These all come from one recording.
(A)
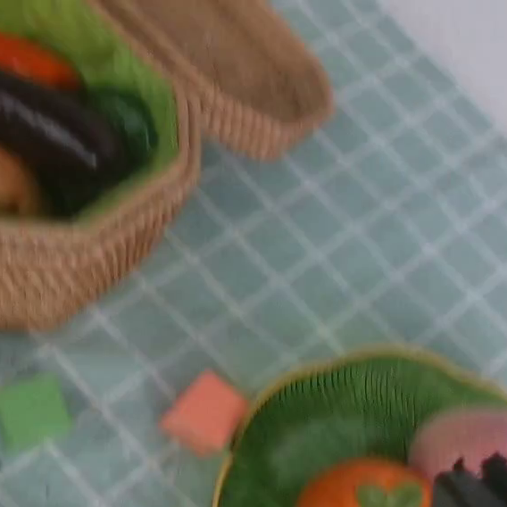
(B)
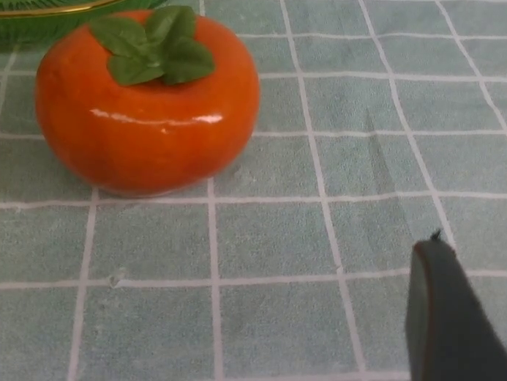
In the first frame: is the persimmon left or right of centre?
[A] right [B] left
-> [A] right
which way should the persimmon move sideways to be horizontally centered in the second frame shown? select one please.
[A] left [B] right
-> [B] right
